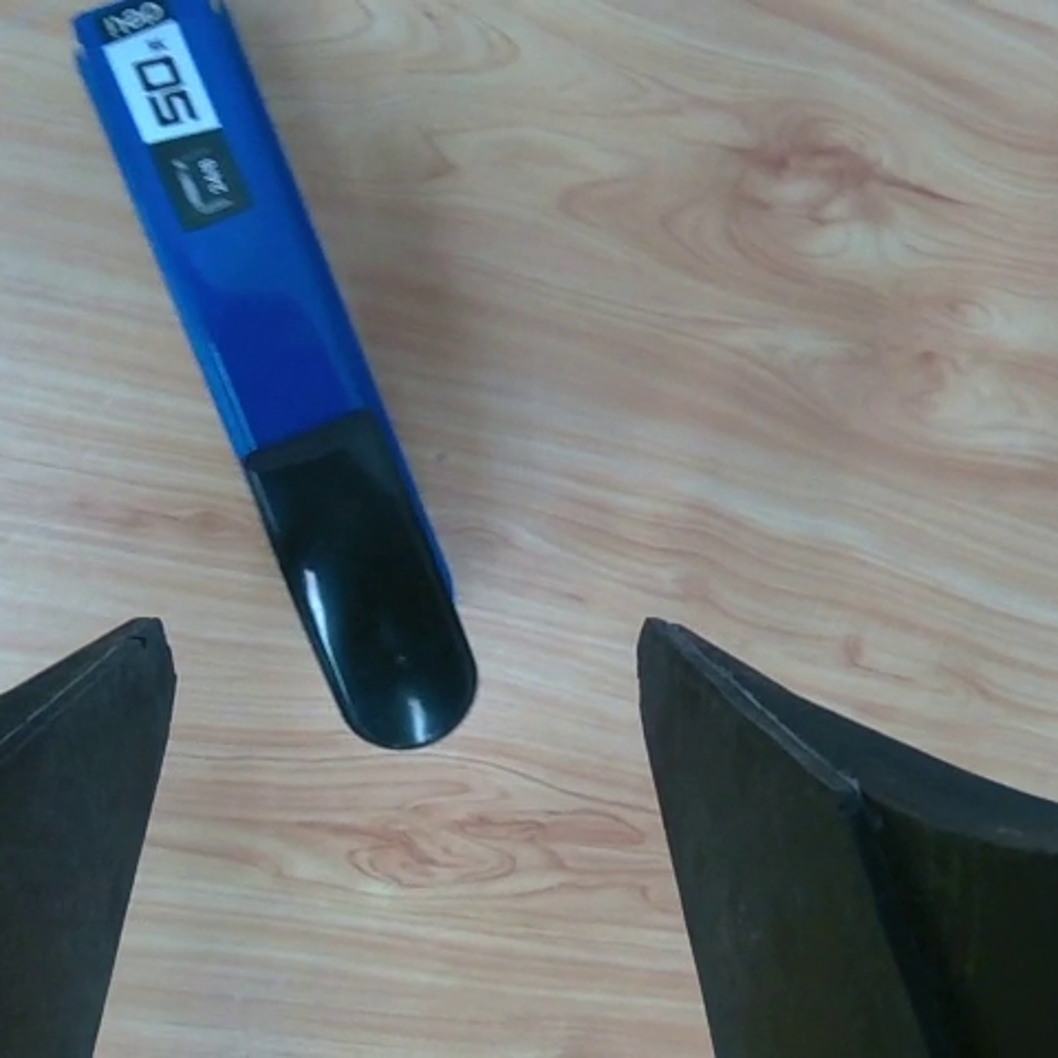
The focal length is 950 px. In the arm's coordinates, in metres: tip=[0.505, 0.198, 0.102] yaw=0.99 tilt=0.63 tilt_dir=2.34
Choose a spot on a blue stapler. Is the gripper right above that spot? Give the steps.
Blue stapler: pixel (166, 71)
Spot straight below the gripper: (354, 588)
Offset right in the image ≈ -0.028 m
Offset up in the image ≈ 0.089 m
Image right, in the arm's axes = (cos(yaw), sin(yaw)) = (cos(0.99), sin(0.99)) = (0.549, 0.836)
Image up, in the arm's axes = (-sin(yaw), cos(yaw)) = (-0.836, 0.549)
Move = offset right × image right + offset up × image up = -0.028 × (0.549, 0.836) + 0.089 × (-0.836, 0.549) = (-0.090, 0.025) m
Target = tip + move = (0.505, 0.198) + (-0.090, 0.025) = (0.415, 0.223) m
Distance to move = √((-0.090)² + 0.025²) = 0.093 m
Lined up (within 0.02 m)? 0.093 ≥ 0.02, so no
